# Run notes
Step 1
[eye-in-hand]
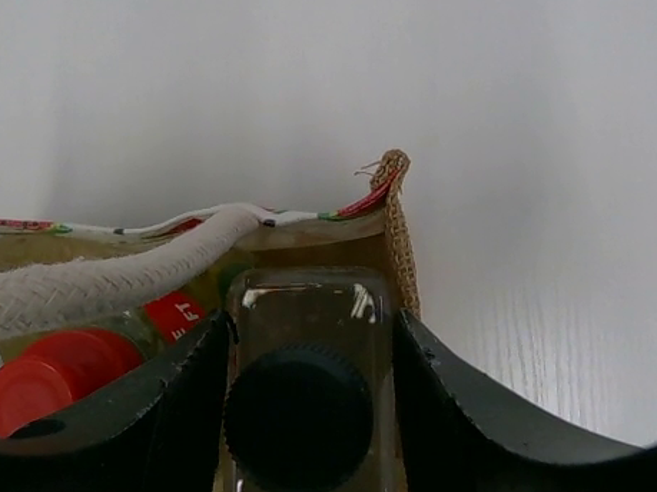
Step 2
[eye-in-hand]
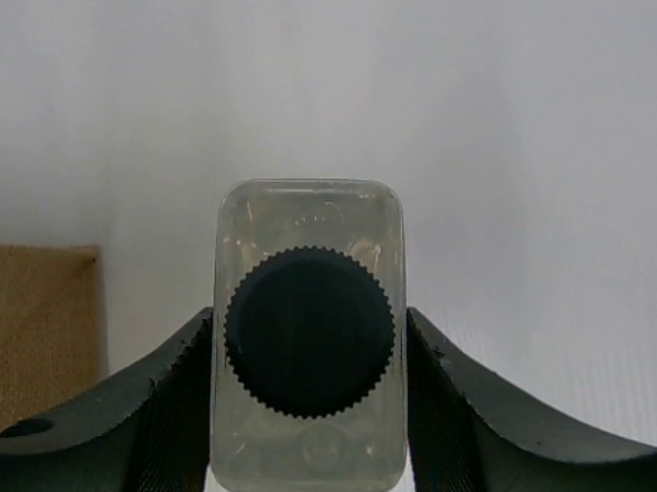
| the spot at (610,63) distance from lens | 31.7 centimetres |
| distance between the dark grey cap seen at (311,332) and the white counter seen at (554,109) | 25.5 centimetres |
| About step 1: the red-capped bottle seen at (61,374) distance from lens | 10.9 centimetres |
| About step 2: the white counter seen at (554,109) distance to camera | 31.2 centimetres |
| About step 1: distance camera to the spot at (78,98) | 33.6 centimetres |
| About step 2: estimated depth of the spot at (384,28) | 31.7 centimetres |
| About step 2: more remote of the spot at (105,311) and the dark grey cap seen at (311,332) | the spot at (105,311) |
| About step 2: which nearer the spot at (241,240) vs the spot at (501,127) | the spot at (241,240) |
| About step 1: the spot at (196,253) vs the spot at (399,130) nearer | the spot at (196,253) |
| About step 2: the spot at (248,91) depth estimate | 30.9 centimetres |
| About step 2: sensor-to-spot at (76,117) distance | 30.5 centimetres |
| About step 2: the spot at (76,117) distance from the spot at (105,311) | 10.9 centimetres |
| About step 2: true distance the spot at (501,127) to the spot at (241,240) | 22.4 centimetres |
